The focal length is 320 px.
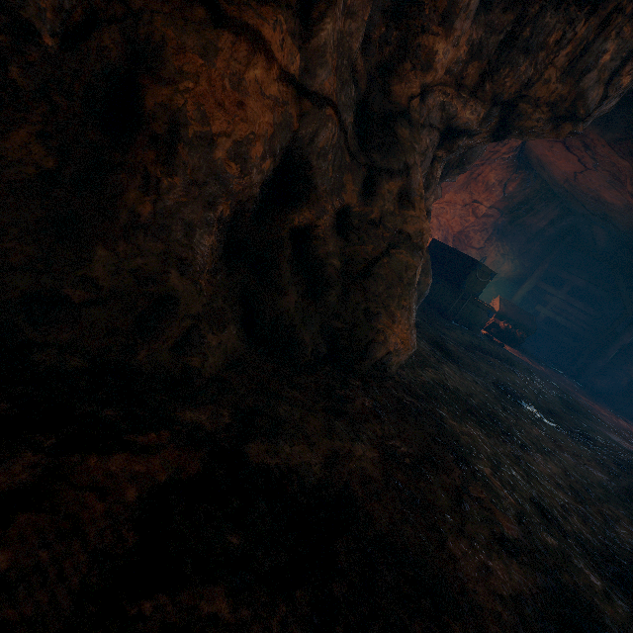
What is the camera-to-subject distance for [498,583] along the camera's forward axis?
1535 millimetres

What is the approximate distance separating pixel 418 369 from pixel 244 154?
9.40 ft

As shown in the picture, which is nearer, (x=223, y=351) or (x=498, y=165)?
(x=223, y=351)

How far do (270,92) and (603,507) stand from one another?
4704 millimetres

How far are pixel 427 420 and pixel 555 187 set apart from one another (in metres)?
12.3

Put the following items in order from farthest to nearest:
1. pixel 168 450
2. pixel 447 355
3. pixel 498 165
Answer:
pixel 498 165 → pixel 447 355 → pixel 168 450

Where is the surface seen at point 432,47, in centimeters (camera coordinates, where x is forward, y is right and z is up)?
(312, 115, 265)

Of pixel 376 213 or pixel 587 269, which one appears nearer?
pixel 376 213

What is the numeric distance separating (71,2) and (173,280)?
4.18ft

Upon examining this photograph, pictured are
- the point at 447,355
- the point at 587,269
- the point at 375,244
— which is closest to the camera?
the point at 375,244

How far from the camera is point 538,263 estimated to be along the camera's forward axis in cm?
1334

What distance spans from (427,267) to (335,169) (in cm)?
334

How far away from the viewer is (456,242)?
542 inches

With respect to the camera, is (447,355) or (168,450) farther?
(447,355)

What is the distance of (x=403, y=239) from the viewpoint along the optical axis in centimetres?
337

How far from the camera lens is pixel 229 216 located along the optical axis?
2.38 meters

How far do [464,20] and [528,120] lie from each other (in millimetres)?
1767

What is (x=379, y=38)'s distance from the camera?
3.15m

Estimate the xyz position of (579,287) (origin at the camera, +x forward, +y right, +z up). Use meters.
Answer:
(13.34, 11.07, 1.23)

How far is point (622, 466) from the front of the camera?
4344 mm

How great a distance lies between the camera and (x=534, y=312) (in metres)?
14.2

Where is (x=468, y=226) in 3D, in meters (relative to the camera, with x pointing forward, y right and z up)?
(13.09, 6.28, 3.70)

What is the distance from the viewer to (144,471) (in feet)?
3.55
